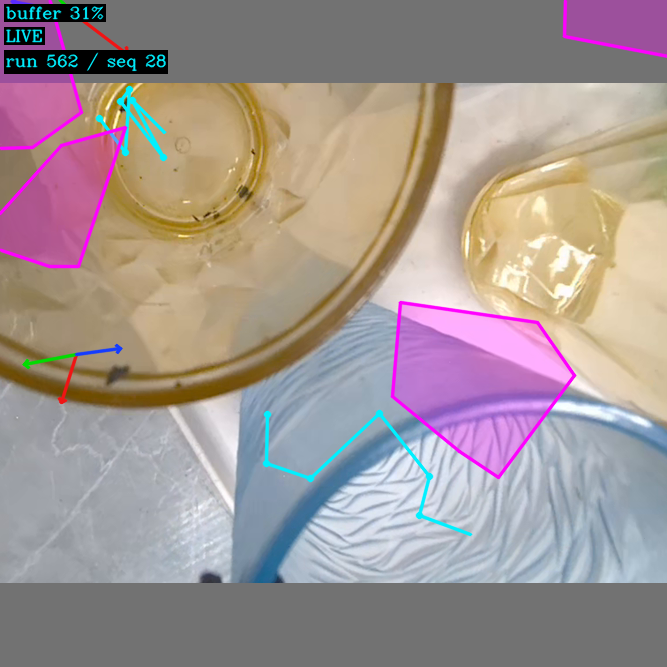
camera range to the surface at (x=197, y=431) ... 22.4cm.
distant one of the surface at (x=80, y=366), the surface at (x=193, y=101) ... The surface at (x=193, y=101).
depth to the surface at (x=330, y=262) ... 8.4cm.
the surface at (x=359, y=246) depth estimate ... 8.3cm.
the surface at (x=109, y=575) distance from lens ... 23.3cm.
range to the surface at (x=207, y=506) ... 23.5cm.
